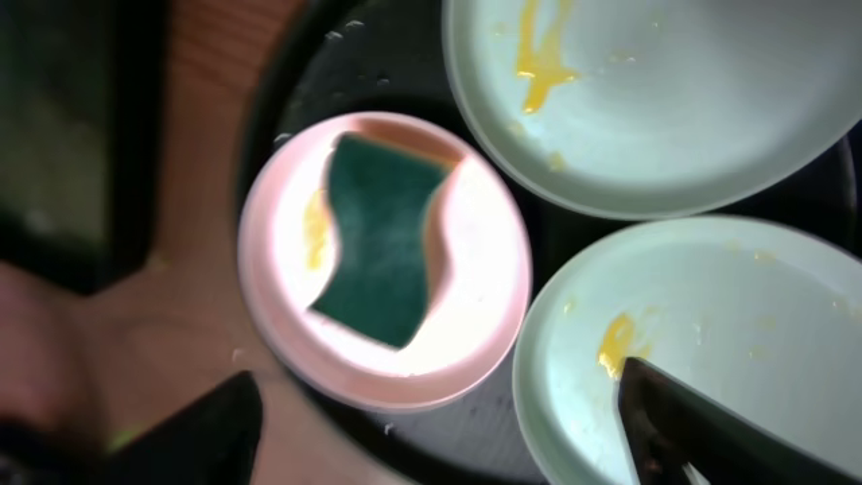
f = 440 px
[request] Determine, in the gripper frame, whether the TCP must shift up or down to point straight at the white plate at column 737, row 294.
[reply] Down.
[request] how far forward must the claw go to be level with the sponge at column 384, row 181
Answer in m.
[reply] 0.157 m.
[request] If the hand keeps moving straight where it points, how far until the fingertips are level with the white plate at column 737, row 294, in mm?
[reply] 119 mm.
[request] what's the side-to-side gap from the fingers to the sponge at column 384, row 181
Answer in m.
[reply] Left: 0.024 m.
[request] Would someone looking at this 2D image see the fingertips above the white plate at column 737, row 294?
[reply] No.
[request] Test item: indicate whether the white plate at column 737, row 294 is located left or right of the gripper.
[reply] Right.
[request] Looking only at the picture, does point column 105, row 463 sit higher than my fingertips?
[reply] No.
